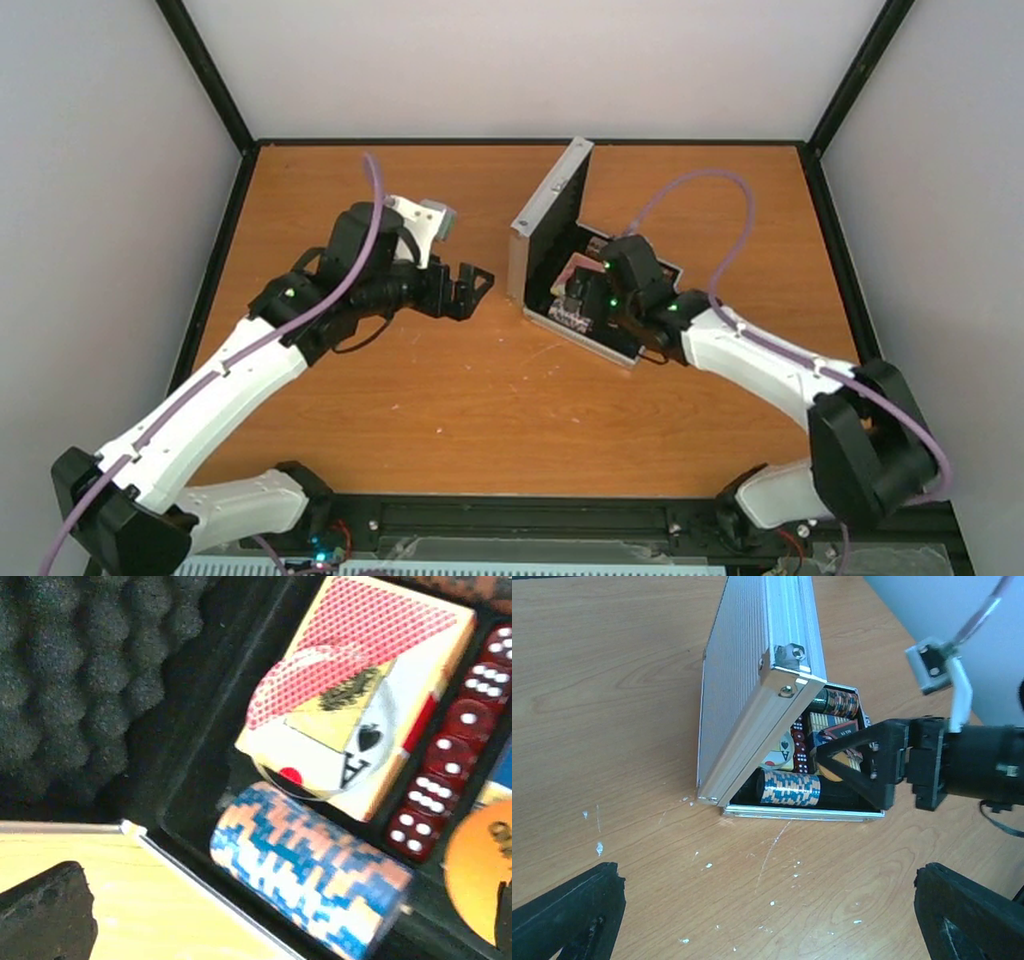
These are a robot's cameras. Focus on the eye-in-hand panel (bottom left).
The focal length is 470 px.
Query: Order the spot at x=441, y=617 and the spot at x=28, y=598 by distance to the camera: which is closest?
Result: the spot at x=28, y=598
Query: What is the direct line distance between the spot at x=420, y=942 and the card deck at x=370, y=704?
Result: 9.3 centimeters
Query: Which has more distance from the camera: the spot at x=115, y=697 or the spot at x=33, y=635?
Result: the spot at x=115, y=697
